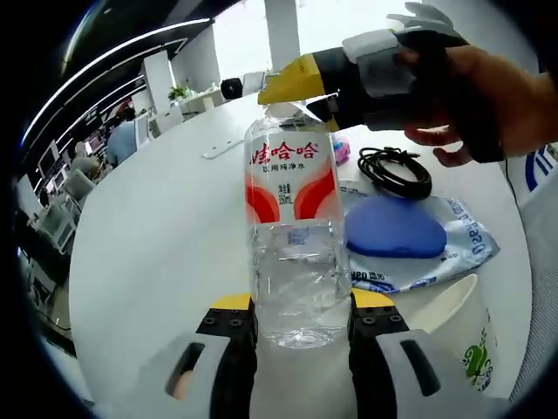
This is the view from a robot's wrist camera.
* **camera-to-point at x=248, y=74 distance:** 1773 mm
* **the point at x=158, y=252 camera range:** 172 mm
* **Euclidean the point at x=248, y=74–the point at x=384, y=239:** 2507 mm
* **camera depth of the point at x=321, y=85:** 90 mm
